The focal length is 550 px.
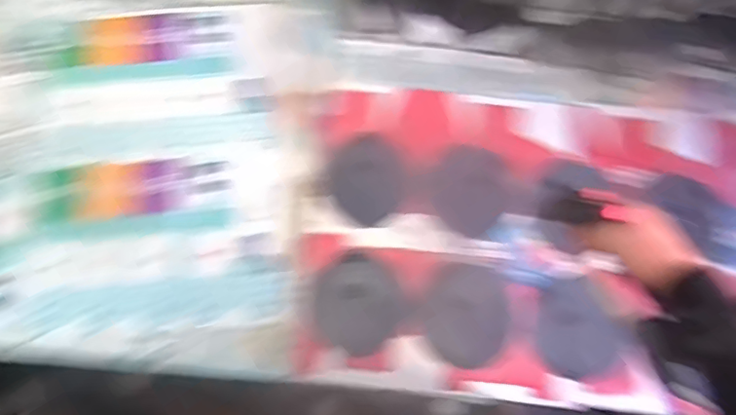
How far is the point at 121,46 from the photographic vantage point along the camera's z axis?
0.925 meters

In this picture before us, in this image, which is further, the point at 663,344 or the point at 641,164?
the point at 641,164

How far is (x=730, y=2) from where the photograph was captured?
31.52 inches

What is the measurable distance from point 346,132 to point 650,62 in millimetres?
503

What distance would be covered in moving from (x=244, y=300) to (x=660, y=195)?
2.172ft

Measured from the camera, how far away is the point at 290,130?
86.9 centimetres

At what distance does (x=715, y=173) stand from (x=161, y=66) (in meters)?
0.920

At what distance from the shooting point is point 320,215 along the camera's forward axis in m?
0.848

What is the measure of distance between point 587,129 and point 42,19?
3.011ft

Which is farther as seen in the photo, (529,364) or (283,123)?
(283,123)

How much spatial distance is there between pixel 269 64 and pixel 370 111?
0.672 ft

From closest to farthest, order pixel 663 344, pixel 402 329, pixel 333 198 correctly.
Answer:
1. pixel 663 344
2. pixel 402 329
3. pixel 333 198

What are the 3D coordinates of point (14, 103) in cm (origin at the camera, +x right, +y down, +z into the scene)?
(-57.4, -16.8, 89.3)

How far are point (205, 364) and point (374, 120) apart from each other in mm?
438

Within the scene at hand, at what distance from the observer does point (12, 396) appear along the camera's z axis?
155.1cm

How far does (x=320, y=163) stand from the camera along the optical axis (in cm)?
85.7

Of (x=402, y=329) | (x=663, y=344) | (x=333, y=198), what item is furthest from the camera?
(x=333, y=198)

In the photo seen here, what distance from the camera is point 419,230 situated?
2.770 ft

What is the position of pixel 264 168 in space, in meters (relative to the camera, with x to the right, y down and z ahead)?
(-0.162, -0.062, 0.859)

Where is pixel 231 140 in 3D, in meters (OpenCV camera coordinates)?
(-0.217, -0.106, 0.874)

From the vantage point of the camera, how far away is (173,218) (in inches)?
33.04

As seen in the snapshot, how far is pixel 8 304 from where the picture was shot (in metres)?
0.798
